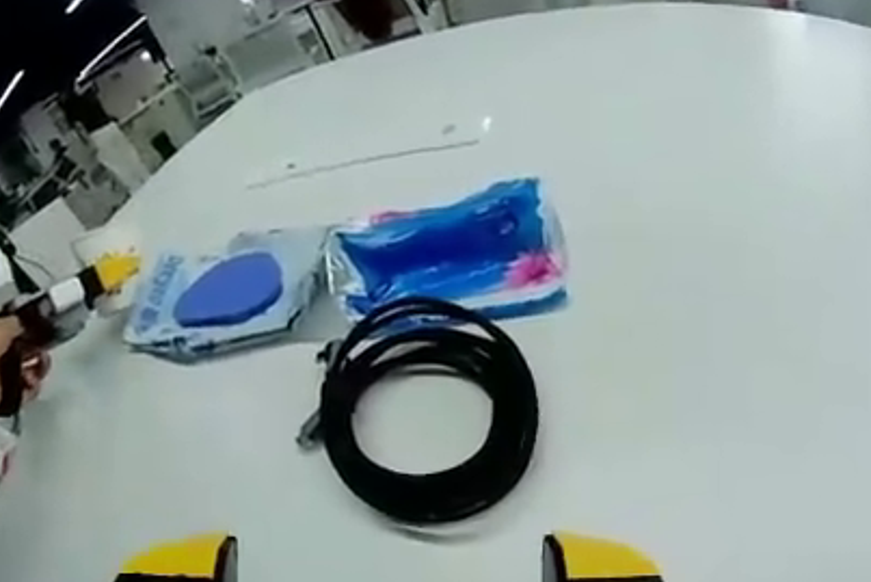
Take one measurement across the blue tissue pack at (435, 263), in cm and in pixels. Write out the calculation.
Real span ≈ 14.1 cm
Endpoints: (332, 284), (563, 238)
Apparent span = √((563 - 332)² + (284 - 238)²) = 236 px
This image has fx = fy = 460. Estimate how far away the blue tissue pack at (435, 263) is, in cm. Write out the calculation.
Distance from the camera = focal length × real span / apparent span = 460 × 14.1 / 236 = 27.5 cm
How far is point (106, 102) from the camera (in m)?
3.896
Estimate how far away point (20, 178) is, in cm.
379.3
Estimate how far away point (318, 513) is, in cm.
20.2
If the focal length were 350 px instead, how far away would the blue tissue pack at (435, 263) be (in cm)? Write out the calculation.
Distance from the camera = focal length × real span / apparent span = 350 × 14.1 / 236 = 20.9 cm
